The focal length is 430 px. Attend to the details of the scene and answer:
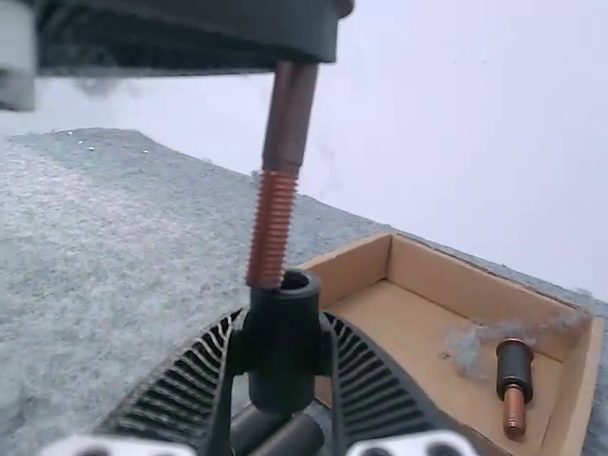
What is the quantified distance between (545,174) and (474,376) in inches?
9.17

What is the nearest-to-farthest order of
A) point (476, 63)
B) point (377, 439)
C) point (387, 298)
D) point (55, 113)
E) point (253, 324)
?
point (377, 439) < point (253, 324) < point (387, 298) < point (476, 63) < point (55, 113)

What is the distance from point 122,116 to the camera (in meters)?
0.739

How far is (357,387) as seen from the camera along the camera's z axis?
0.091 m

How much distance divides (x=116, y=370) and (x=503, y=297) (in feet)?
0.828

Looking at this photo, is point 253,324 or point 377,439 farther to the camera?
point 253,324

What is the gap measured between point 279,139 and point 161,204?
1.298 feet

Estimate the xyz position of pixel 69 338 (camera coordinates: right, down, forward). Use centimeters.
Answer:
(-13.8, 6.2, 24.4)

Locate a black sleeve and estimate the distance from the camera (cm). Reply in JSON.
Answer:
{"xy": [283, 354], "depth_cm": 11.1}

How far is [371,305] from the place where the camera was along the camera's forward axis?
0.327 m

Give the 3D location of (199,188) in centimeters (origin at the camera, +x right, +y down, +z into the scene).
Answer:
(-13.9, -4.9, 52.2)

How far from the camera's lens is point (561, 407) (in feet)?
0.737

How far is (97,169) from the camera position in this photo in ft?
1.726

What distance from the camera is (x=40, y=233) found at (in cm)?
35.2

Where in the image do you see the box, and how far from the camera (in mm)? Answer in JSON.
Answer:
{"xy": [431, 275], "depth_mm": 335}

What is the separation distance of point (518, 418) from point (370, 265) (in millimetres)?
151

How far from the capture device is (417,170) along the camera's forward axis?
47.4cm

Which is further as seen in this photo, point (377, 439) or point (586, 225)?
point (586, 225)

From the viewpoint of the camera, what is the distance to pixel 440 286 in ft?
1.088
